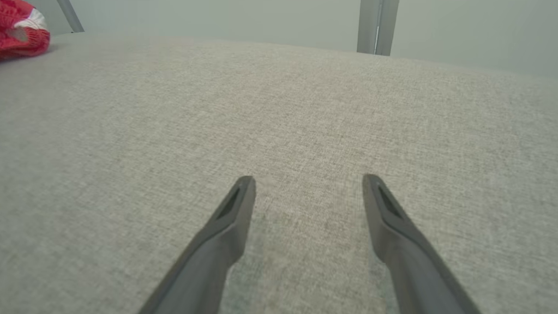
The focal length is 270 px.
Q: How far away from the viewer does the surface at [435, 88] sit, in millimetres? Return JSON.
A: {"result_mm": 195}
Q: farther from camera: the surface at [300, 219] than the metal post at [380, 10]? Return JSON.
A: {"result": false}
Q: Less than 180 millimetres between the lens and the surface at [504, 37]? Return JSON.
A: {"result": false}
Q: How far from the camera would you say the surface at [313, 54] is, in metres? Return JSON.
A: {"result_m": 0.273}
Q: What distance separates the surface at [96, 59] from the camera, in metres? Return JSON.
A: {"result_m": 0.311}
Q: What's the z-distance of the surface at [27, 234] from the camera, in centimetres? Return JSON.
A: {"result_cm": 12.9}
